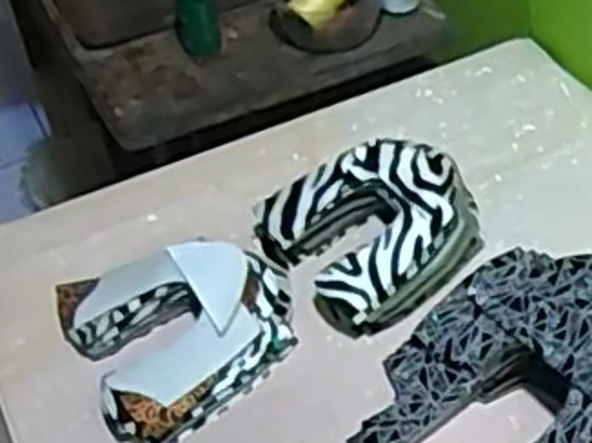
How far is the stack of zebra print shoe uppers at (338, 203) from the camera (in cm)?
83.9
